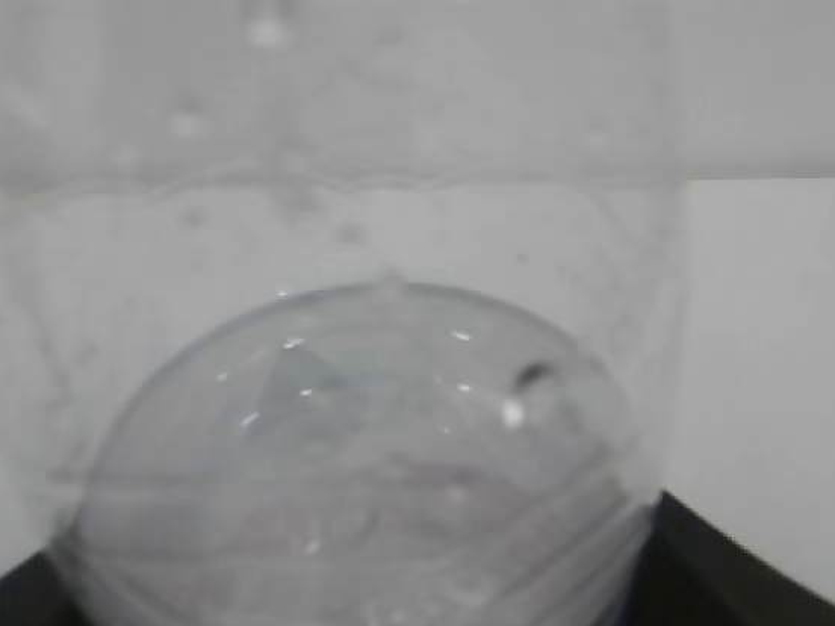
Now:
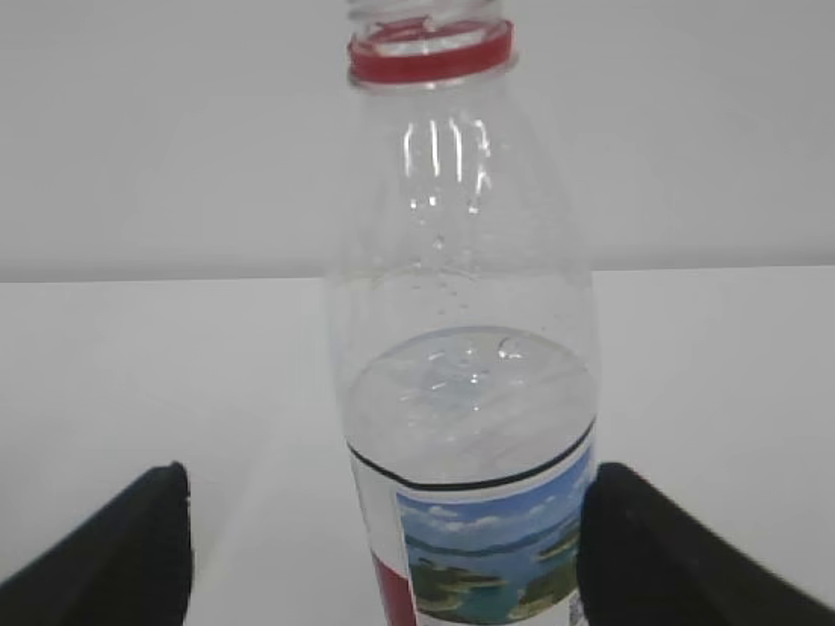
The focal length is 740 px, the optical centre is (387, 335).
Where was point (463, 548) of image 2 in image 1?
out of view
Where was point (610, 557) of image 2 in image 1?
on the gripper
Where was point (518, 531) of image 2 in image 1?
out of view
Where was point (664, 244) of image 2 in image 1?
[624, 144]
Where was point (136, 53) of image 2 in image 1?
out of view
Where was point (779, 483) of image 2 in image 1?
[788, 468]
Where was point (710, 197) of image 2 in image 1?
[685, 82]
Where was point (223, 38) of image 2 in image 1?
out of view
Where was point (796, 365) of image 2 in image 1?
[794, 301]
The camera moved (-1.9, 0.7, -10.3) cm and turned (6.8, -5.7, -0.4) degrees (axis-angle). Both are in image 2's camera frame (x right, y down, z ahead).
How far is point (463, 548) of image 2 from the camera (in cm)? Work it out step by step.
Match in image 1: out of view, so can't triangulate
Estimated depth ≈ 17.2 cm
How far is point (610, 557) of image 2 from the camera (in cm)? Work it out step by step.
Match in image 1: it moves with the camera, so can't triangulate
Estimated depth ≈ 10.6 cm
